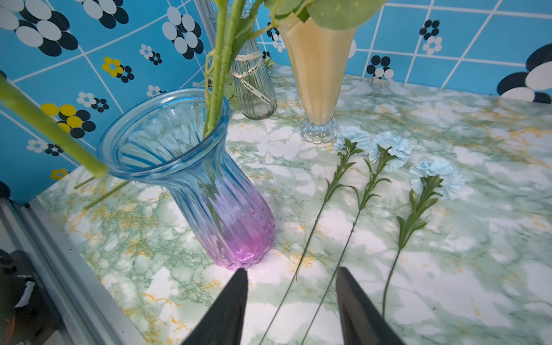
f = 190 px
What's the z-distance of the counter at (447, 269) from the camera?
1) 16 cm
2) 68 cm
3) 42 cm
4) 26 cm
Answer:
4)
distance camera the carnations at (388, 149)
1) 18 cm
2) 34 cm
Answer:
2)
Estimate the distance from the camera to point (443, 129).
1) 43 cm
2) 16 cm
3) 26 cm
4) 69 cm
Answer:
1)
Can you tell how far point (514, 168) is from the camera?
1) 60 cm
2) 102 cm
3) 35 cm
Answer:
3)
Along the viewing direction, how far away is point (250, 278)?
1) 7 cm
2) 28 cm
3) 56 cm
4) 14 cm
Answer:
2)
